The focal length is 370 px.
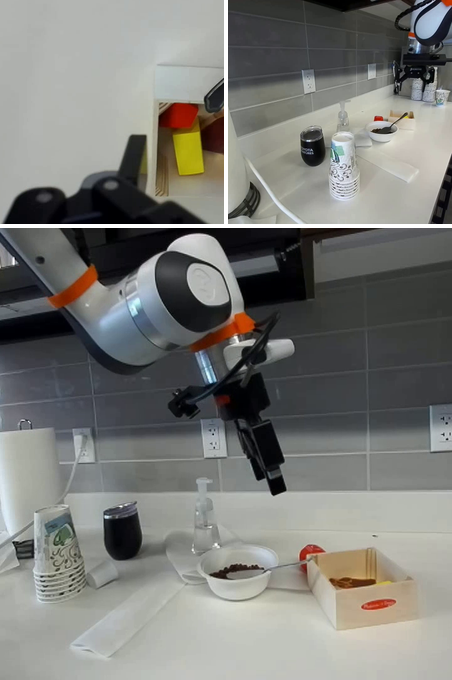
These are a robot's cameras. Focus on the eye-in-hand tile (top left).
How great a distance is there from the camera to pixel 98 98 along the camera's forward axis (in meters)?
0.419

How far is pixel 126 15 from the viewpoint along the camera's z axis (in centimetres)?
35.8

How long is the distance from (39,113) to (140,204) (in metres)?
0.349

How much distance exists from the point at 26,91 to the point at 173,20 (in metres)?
0.178

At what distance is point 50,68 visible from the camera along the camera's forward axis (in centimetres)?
40.3

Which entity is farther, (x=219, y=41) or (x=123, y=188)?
(x=219, y=41)

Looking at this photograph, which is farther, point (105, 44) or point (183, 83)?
point (105, 44)

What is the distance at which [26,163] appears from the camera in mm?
488

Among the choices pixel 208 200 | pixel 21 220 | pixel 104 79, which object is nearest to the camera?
pixel 21 220

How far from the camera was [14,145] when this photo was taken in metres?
0.472

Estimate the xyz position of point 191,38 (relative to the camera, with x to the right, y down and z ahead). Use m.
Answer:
(0.079, -0.074, 0.364)

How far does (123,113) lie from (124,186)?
312mm

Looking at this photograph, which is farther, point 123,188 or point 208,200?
point 208,200

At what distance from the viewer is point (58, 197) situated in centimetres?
11.2

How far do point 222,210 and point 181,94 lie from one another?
0.823 feet

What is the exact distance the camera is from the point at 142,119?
16.96 inches

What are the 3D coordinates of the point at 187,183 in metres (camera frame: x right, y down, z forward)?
(0.087, 0.083, 0.422)

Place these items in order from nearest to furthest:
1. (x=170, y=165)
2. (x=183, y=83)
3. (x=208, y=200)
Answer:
(x=183, y=83)
(x=170, y=165)
(x=208, y=200)

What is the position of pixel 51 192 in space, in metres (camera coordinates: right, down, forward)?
(-0.017, 0.023, 0.114)

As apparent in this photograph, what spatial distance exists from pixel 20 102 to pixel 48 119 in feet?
0.118

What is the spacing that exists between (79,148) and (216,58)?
0.200 m

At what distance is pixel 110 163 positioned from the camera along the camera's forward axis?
476 millimetres

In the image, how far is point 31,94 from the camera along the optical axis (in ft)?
1.395
